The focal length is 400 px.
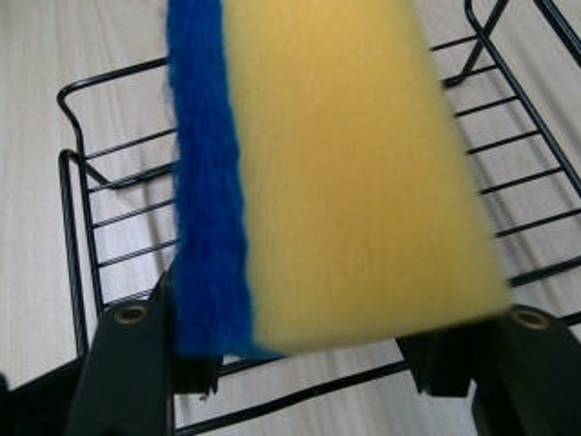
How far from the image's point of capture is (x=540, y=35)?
0.22 m

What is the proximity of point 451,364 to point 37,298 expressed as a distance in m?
0.20

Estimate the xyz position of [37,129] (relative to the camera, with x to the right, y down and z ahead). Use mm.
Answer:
(-153, -53, 228)

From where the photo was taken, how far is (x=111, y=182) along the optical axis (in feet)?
0.68

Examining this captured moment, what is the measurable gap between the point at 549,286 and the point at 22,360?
24.5 cm

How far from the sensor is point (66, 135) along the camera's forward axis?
0.738 feet

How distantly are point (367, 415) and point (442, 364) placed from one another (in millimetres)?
104

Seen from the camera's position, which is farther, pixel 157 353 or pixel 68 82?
pixel 68 82

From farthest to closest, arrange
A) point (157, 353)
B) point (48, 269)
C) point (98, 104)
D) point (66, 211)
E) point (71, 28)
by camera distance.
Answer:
point (71, 28)
point (98, 104)
point (48, 269)
point (66, 211)
point (157, 353)

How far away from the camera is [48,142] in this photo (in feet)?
0.74

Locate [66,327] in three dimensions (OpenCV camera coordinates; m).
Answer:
(-0.110, 0.054, 0.187)

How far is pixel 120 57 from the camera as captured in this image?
24.1 centimetres

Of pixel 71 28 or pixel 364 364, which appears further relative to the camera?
pixel 71 28

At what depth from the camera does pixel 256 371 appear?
0.17m

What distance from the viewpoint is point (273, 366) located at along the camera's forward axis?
0.17 metres

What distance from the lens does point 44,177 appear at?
217mm

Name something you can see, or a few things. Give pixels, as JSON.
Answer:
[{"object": "sponge", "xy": [336, 171]}]

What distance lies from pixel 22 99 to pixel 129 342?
0.801 ft
